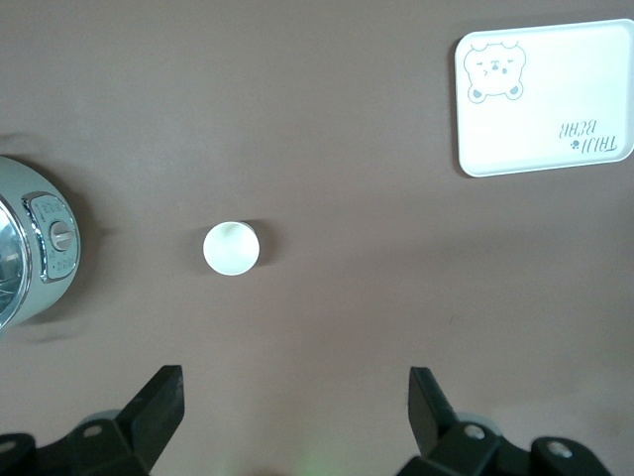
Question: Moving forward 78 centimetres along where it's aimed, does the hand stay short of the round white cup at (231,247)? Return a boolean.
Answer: false

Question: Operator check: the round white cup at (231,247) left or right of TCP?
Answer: left

